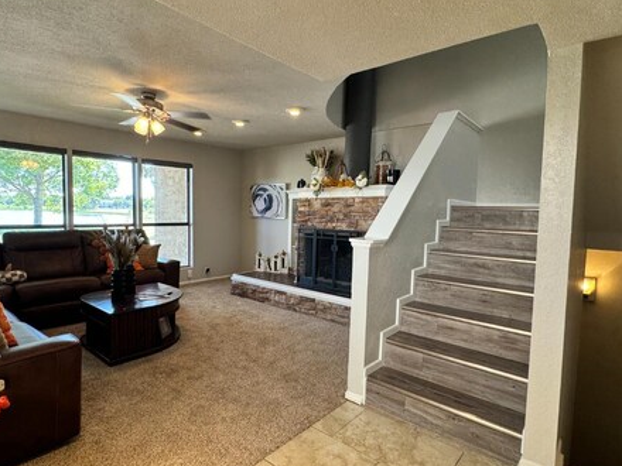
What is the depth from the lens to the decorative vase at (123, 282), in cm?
337.3
